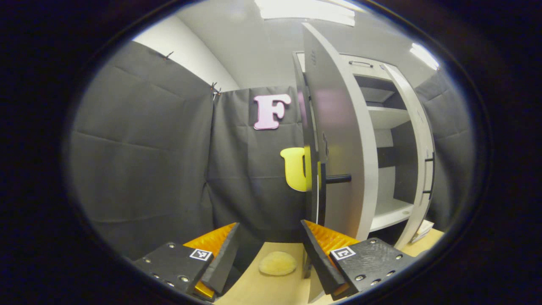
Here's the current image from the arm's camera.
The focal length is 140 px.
In this picture, how far from the camera is the spot at (194, 193)?
A: 76.1 centimeters B: 47.7 centimeters

A

Please give distance of the spot at (194, 193) from the spot at (244, 189).
A: 23.5 centimeters B: 35.3 centimeters

B

Find the distance between the spot at (270, 62) and the camera.
A: 85.8 centimeters B: 131.0 centimeters C: 199.9 centimeters D: 56.2 centimeters

C

